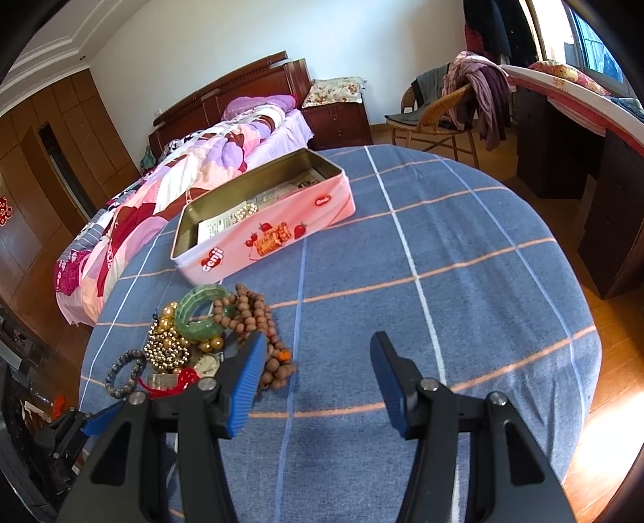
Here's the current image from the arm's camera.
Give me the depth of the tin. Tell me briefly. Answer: Approximately 22.5cm.
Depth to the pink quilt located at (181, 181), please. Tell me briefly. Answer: 80.9cm, roughly.
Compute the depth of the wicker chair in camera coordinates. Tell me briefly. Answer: About 80.5cm from the camera.
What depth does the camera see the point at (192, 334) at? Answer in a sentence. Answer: It's 17.6cm away.
